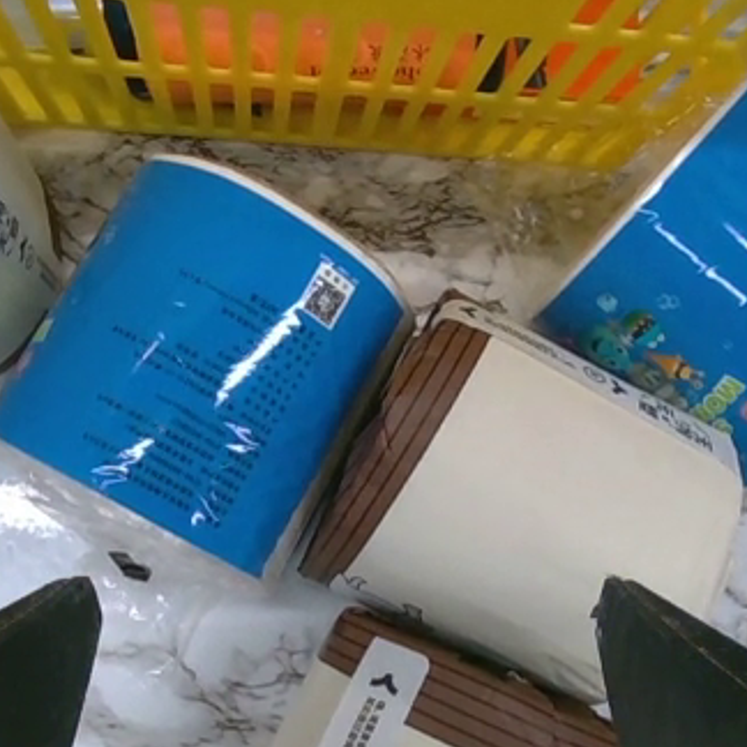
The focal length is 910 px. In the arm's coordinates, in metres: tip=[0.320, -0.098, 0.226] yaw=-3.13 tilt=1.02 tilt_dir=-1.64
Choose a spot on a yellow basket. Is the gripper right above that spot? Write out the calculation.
Yellow basket: pixel (522, 42)
Going straight down, the gripper lands at: (294, 611)
Offset right in the image ≈ 0.065 m
Offset up in the image ≈ 0.178 m
Image right, in the arm's axes = (cos(yaw), sin(yaw)) = (cos(-3.13), sin(-3.13)) = (-1.000, -0.012)
Image up, in the arm's axes = (-sin(yaw), cos(yaw)) = (0.012, -1.000)
Move = offset right · image right + offset up · image up = 0.065 · (-1.000, -0.012) + 0.178 · (0.012, -1.000) = (-0.063, -0.179) m
Goal = tip + move = (0.320, -0.098) + (-0.063, -0.179) = (0.257, -0.277) m
Distance to move = √((-0.063)² + (-0.179)²) = 0.190 m
Lined up (within 0.02 m)? 0.190 ≥ 0.02, so no
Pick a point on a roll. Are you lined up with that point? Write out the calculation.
Roll: pixel (517, 478)
Going straight down, the gripper lands at: (294, 611)
Offset right in the image ≈ 0.057 m
Offset up in the image ≈ 0.037 m
Image right, in the arm's axes = (cos(yaw), sin(yaw)) = (cos(-3.13), sin(-3.13)) = (-1.000, -0.012)
Image up, in the arm's axes = (-sin(yaw), cos(yaw)) = (0.012, -1.000)
Move = offset right · image right + offset up · image up = 0.057 · (-1.000, -0.012) + 0.037 · (0.012, -1.000) = (-0.057, -0.038) m
Goal = tip + move = (0.320, -0.098) + (-0.057, -0.038) = (0.263, -0.136) m
Distance to move = √((-0.057)² + (-0.038)²) = 0.069 m
Lined up (within 0.02 m)? 0.069 ≥ 0.02, so no
